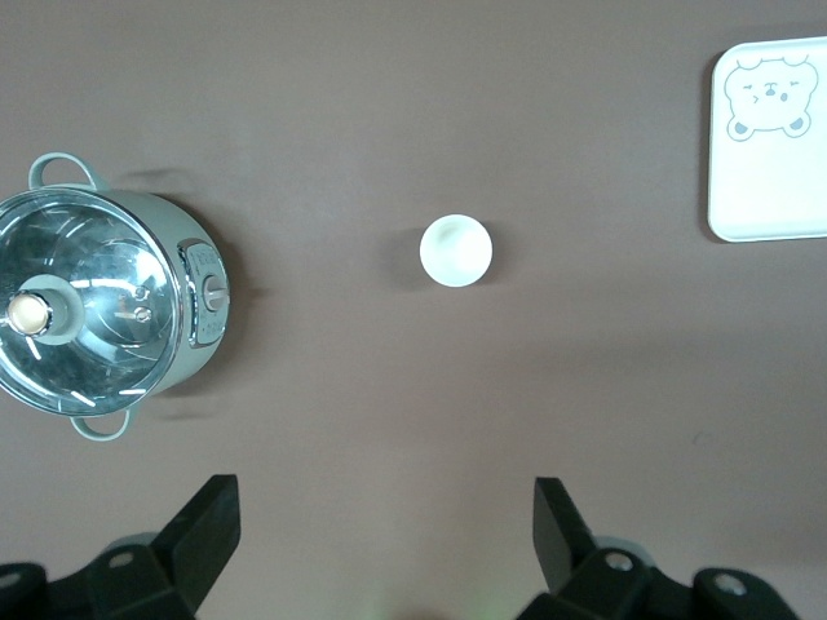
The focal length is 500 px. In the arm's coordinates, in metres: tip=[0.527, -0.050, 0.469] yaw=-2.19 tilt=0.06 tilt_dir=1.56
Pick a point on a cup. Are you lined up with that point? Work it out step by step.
Cup: pixel (455, 248)
Where the gripper would land: (429, 317)
Gap right in the image ≈ 0.032 m
Gap up in the image ≈ 0.086 m
Image right, in the arm's axes = (cos(yaw), sin(yaw)) = (cos(-2.19), sin(-2.19)) = (-0.580, -0.814)
Image up, in the arm's axes = (-sin(yaw), cos(yaw)) = (0.814, -0.580)
Move = gap right × image right + gap up × image up = 0.032 × (-0.580, -0.814) + 0.086 × (0.814, -0.580) = (0.051, -0.076) m
Target = tip + move = (0.527, -0.050) + (0.051, -0.076) = (0.578, -0.126) m
Distance to move = √(0.051² + (-0.076)²) = 0.092 m
Lined up (within 0.02 m)? 0.092 ≥ 0.02, so no
